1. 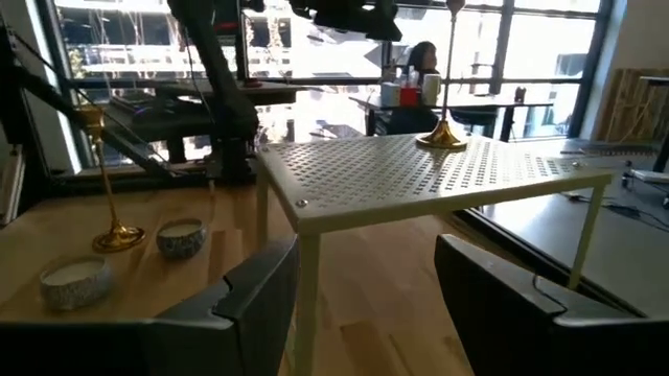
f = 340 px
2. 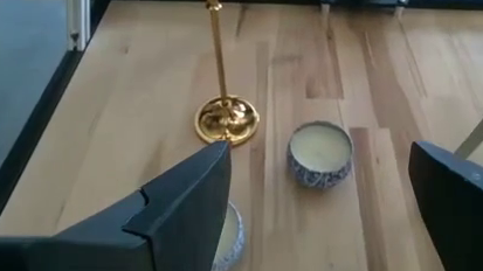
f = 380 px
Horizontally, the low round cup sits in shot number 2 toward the right.
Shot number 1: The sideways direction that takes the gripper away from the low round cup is right.
